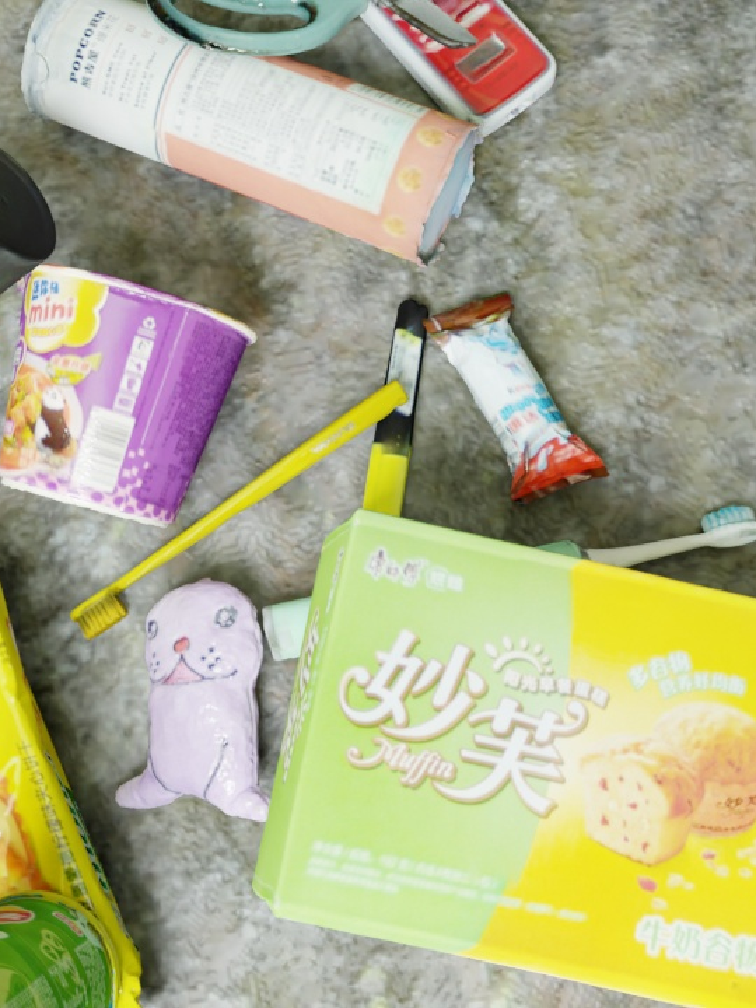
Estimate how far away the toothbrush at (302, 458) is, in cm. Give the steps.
Edges: (80, 627), (406, 389)
True span across the line of sight ~ 18.9 cm
Span in pixels = sqrt((406 - 80)**2 + (627 - 389)**2) = 404 px
Focal length ~ 1280 px
Depth = focal length * true span / span in pixels = 1280 * 18.9 / 404 = 59.9 cm
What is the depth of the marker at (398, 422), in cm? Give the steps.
Edges: (414, 299), (381, 513)
True span across the line of sight ~ 10.2 cm
Span in pixels = sqrt((414 - 381)**2 + (513 - 299)**2) = 217 px
Depth = focal length * true span / span in pixels = 1280 * 10.2 / 217 = 60.2 cm
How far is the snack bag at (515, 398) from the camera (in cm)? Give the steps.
Edges: (467, 303), (561, 489)
True span across the line of sight ~ 9.6 cm
Span in pixels = sqrt((561 - 467)**2 + (489 - 303)**2) = 208 px
Depth = focal length * true span / span in pixels = 1280 * 9.6 / 208 = 59.1 cm
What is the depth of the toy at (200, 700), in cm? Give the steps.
Edges: (215, 580), (194, 797)
True span across the line of sight ~ 9.9 cm
Span in pixels = sqrt((215 - 194)**2 + (797 - 580)**2) = 218 px
Depth = focal length * true span / span in pixels = 1280 * 9.9 / 218 = 58.1 cm
